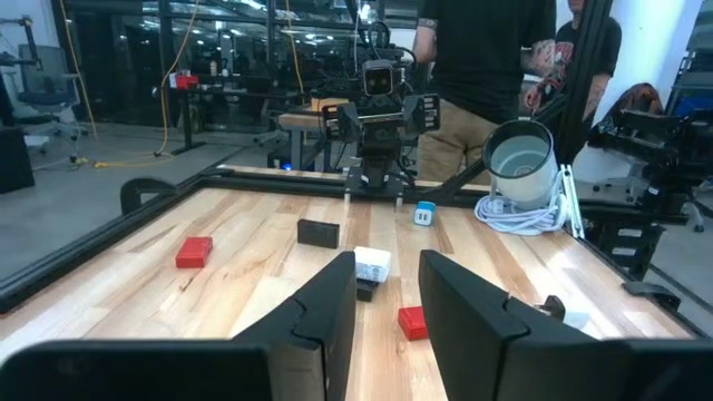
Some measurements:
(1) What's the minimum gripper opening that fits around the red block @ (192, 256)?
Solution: 37 mm
